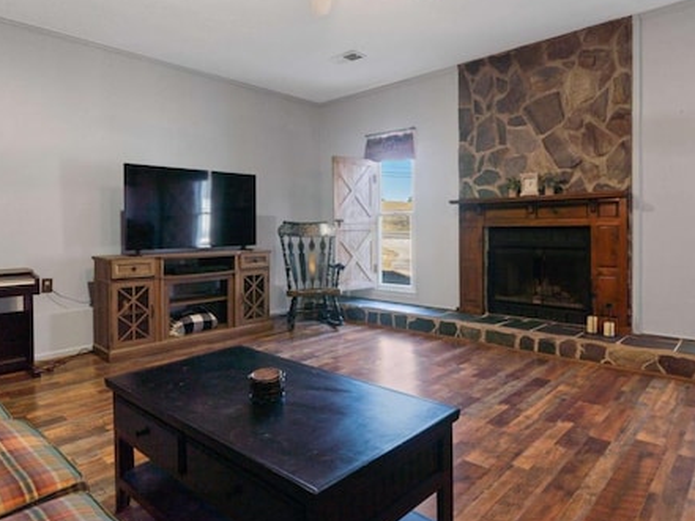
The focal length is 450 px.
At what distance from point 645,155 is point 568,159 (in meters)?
0.62

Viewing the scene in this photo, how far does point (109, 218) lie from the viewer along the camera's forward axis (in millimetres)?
4400

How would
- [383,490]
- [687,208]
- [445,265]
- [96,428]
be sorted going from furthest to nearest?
[445,265] → [687,208] → [96,428] → [383,490]

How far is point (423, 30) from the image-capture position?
371 cm

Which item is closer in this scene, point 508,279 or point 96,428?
point 96,428

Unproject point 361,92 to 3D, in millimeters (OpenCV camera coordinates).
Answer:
(196, -2109, 5507)

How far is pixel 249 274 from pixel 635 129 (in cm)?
381

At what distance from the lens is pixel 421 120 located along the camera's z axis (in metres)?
4.97

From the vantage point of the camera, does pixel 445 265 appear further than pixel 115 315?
Yes

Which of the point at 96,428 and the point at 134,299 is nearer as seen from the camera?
the point at 96,428

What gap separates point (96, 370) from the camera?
3733 millimetres

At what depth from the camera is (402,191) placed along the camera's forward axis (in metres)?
5.54

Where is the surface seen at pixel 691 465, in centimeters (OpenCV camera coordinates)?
(157, 93, 194)

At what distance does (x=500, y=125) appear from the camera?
4.29 meters

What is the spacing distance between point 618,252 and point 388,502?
3.16 meters

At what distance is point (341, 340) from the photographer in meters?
4.39

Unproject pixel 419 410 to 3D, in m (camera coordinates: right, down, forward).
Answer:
(0.25, 0.49, 1.49)

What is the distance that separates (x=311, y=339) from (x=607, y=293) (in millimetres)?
2717

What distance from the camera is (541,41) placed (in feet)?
12.7

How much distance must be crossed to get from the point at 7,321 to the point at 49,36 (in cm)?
235

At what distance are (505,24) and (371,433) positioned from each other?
3.53m

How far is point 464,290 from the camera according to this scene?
4.62 m

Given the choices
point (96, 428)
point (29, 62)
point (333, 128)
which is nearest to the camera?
point (96, 428)
